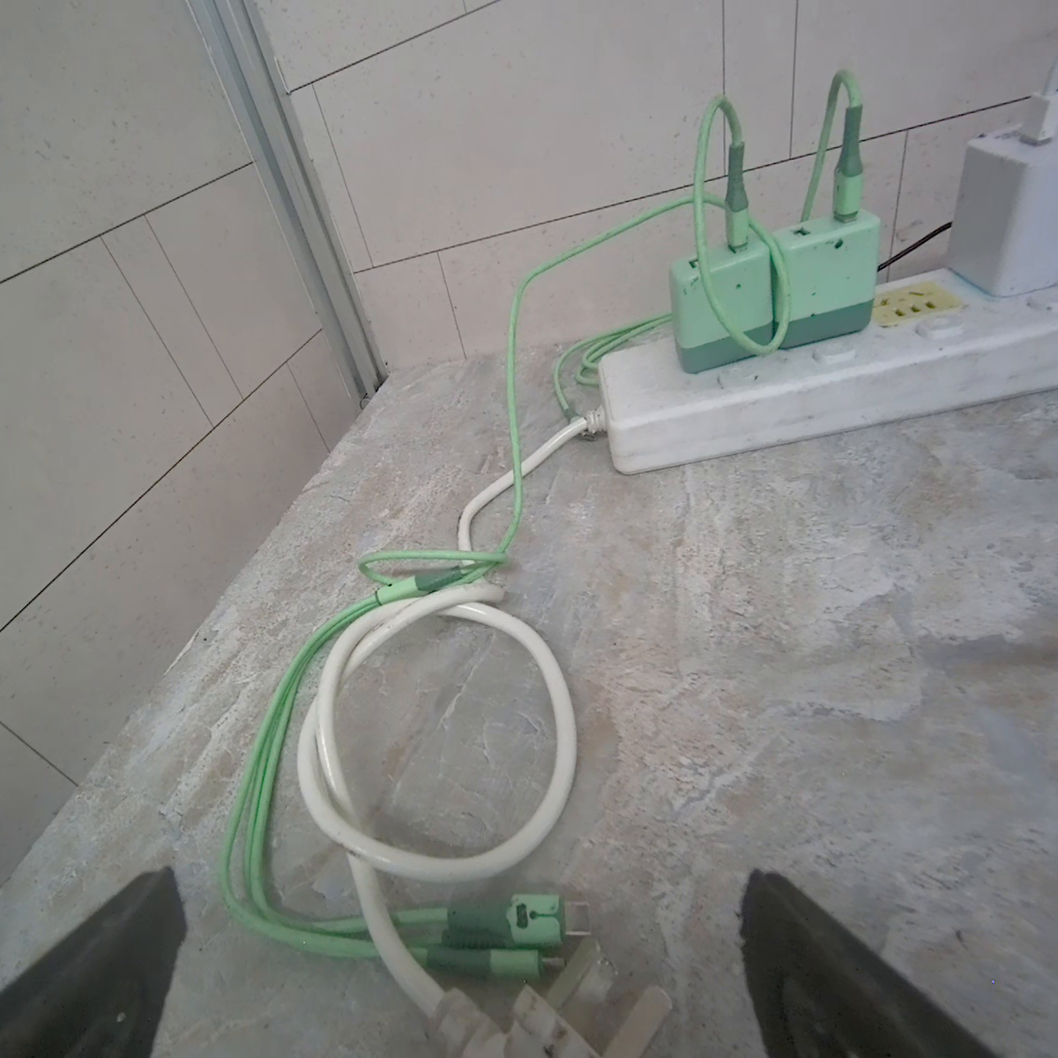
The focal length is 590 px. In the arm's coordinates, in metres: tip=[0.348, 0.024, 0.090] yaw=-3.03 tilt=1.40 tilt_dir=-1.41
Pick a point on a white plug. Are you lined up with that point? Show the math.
White plug: at (532, 1025)
Where the gripper would land if it went straight down: (526, 1032)
Error right in the image ≈ 0.001 m
Error up in the image ≈ 0.002 m
Image right, in the arm's axes = (cos(yaw), sin(yaw)) = (cos(-3.03), sin(-3.03)) = (-0.994, -0.111)
Image up, in the arm's axes = (-sin(yaw), cos(yaw)) = (0.111, -0.994)
Move = error right * image right + error up * image up = 0.001 * (-0.994, -0.111) + 0.002 * (0.111, -0.994) = (-0.001, -0.002) m
New position = tip + move = (0.348, 0.024) + (-0.001, -0.002) = (0.347, 0.022) m
Length of the move = sqrt((-0.001)^2 + (-0.002)^2) = 0.002 m
Lined up (within 0.02 m)? 0.002 < 0.02, so yes
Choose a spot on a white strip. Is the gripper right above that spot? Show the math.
White strip: at (922, 384)
Where the gripper would land if it went straight down: (526, 1032)
Error right in the image ≈ 0.200 m
Error up in the image ≈ 0.203 m
Image right, in the arm's axes = (cos(yaw), sin(yaw)) = (cos(-3.03), sin(-3.03)) = (-0.994, -0.111)
Image up, in the arm's axes = (-sin(yaw), cos(yaw)) = (0.111, -0.994)
Move = error right * image right + error up * image up = 0.200 * (-0.994, -0.111) + 0.203 * (0.111, -0.994) = (-0.176, -0.224) m
New position = tip + move = (0.348, 0.024) + (-0.176, -0.224) = (0.172, -0.200) m
Length of the move = sqrt((-0.176)^2 + (-0.224)^2) = 0.285 m
Lined up (within 0.02 m)? 0.285 >= 0.02, so no
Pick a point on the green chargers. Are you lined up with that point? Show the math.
Green chargers: at (774, 285)
Where the gripper would land if it went straight down: (526, 1032)
Error right in the image ≈ 0.153 m
Error up in the image ≈ 0.241 m
Image right, in the arm's axes = (cos(yaw), sin(yaw)) = (cos(-3.03), sin(-3.03)) = (-0.994, -0.111)
Image up, in the arm's axes = (-sin(yaw), cos(yaw)) = (0.111, -0.994)
Move = error right * image right + error up * image up = 0.153 * (-0.994, -0.111) + 0.241 * (0.111, -0.994) = (-0.125, -0.257) m
New position = tip + move = (0.348, 0.024) + (-0.125, -0.257) = (0.223, -0.233) m
Length of the move = sqrt((-0.125)^2 + (-0.257)^2) = 0.286 m
Lined up (within 0.02 m)? 0.286 >= 0.02, so no
